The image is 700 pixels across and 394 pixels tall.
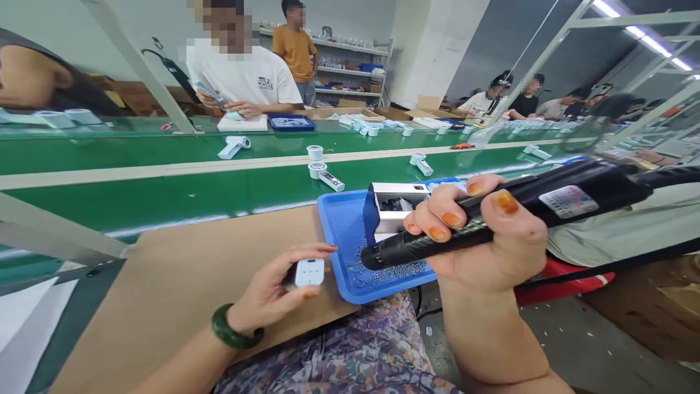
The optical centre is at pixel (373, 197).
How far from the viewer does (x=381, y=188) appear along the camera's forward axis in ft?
1.153

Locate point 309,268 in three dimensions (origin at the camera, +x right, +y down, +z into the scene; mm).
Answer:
(-75, 110, 203)

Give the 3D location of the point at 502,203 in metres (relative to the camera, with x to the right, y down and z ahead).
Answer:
(0.069, 0.005, 0.093)

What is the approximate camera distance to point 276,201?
4.571 ft

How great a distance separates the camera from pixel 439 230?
12.1cm

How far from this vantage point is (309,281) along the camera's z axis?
0.194m

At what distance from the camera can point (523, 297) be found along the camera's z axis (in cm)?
101.6

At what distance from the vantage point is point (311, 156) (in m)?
0.674

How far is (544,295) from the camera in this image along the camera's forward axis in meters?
1.037

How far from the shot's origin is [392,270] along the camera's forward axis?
1.167 feet

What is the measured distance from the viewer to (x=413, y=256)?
0.490ft

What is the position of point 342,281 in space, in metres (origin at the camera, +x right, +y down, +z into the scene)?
(-0.054, 0.194, 0.301)

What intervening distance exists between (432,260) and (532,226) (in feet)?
0.313
